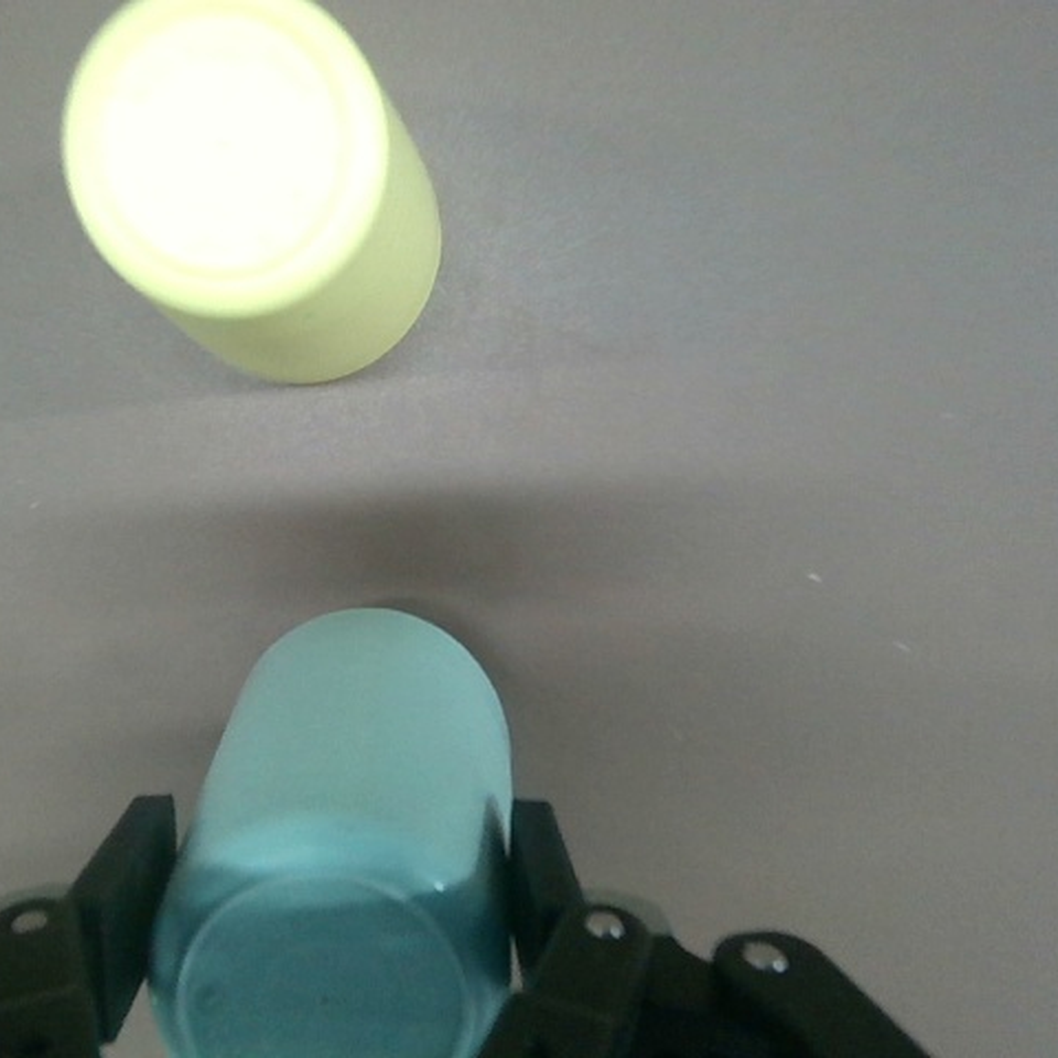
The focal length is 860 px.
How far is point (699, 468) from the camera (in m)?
0.229
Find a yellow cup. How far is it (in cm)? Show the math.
Pixel: (250, 177)
Edge pixels: (110, 266), (386, 100)
Size in pixels = √((386 − 110)² + (266 − 100)²) = 322 px
Actual size ≈ 5.5 cm
Depth = focal length × actual size / size in pixels = 860 × 5.5 / 322 = 14.7 cm
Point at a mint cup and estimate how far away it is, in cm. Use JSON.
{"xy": [333, 920], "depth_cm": 12.5}
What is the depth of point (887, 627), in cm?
23.3
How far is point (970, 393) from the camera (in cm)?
22.3
